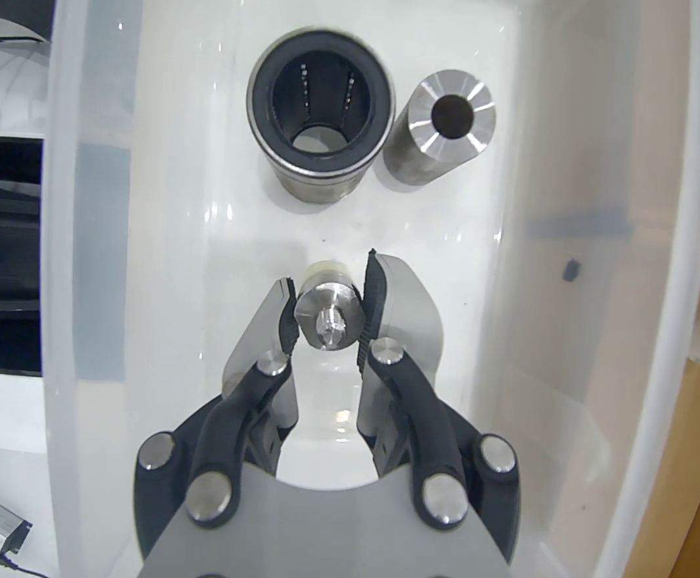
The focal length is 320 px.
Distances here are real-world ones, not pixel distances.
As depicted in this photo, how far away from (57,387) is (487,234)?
0.202 m

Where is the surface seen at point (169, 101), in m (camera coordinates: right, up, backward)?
(-0.098, 0.101, -0.160)

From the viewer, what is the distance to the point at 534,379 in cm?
15.7

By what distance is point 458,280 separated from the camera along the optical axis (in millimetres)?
190

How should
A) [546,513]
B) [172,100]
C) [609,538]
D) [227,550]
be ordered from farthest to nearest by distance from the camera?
1. [172,100]
2. [546,513]
3. [609,538]
4. [227,550]

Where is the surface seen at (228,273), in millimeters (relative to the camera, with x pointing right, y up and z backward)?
(-70, 9, -177)

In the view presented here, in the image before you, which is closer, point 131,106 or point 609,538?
point 609,538

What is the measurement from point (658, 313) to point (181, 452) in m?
0.146

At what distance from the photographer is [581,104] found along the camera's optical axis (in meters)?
0.133

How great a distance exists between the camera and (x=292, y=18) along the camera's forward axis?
0.160m

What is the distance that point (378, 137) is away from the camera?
0.106 meters

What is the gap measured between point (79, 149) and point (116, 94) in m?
0.114

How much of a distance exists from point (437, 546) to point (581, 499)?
0.113 m

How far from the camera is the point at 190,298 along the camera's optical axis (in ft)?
0.580

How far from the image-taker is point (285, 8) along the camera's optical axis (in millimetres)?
159

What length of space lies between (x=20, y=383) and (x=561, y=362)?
1.975 feet

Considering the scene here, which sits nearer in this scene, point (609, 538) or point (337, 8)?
point (609, 538)

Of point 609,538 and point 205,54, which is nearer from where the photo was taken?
point 609,538

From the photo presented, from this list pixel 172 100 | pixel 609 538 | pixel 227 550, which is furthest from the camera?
pixel 172 100

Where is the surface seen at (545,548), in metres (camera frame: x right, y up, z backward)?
(0.087, -0.116, -0.136)

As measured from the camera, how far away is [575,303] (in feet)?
0.439

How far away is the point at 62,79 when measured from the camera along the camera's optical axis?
72 mm

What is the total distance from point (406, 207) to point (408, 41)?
0.092 meters
